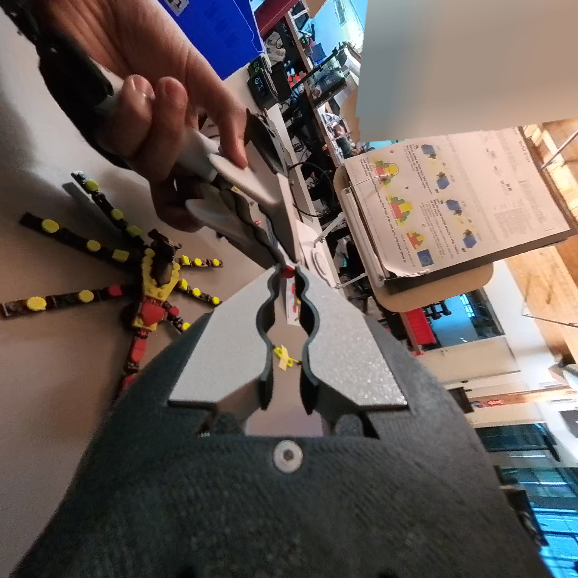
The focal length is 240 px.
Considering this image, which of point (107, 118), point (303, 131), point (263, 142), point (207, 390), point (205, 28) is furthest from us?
point (303, 131)

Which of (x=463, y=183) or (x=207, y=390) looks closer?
(x=207, y=390)

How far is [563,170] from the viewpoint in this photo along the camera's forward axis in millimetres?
3576

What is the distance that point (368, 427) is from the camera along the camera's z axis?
0.060m

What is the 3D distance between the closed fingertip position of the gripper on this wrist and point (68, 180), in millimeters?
179

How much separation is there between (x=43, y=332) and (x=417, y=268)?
1.702ft

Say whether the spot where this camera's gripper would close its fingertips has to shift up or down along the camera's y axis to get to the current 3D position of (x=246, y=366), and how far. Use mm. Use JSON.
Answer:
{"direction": "down", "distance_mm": 38}

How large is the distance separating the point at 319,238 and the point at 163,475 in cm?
63.2

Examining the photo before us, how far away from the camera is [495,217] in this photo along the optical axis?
49.6 cm

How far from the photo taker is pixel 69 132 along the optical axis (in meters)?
0.194

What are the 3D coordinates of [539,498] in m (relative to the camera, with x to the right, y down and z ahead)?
(4.953, 4.155, 4.799)

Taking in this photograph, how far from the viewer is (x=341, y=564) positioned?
38mm

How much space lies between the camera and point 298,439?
0.053 m

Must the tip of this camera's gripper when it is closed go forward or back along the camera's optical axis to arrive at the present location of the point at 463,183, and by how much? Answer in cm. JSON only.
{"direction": "forward", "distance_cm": 35.0}

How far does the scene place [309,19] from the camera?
246.8 centimetres

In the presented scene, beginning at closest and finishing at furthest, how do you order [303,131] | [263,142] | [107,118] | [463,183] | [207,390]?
[207,390] < [107,118] < [263,142] < [463,183] < [303,131]

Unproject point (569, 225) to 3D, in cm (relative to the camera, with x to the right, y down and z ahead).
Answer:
(60.9, -13.8, 52.7)

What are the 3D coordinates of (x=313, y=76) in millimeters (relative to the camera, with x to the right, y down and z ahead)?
(206, -1763, 2016)

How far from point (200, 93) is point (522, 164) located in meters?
0.710

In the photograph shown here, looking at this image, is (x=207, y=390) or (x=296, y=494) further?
(x=207, y=390)

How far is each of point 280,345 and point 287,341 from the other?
0.022 meters

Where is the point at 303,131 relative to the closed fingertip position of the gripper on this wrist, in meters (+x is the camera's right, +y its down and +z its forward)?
(0.149, -1.568, 2.278)

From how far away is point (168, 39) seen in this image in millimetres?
144

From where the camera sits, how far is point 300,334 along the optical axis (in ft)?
1.346

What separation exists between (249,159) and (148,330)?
0.147 m

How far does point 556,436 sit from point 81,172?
7.926m
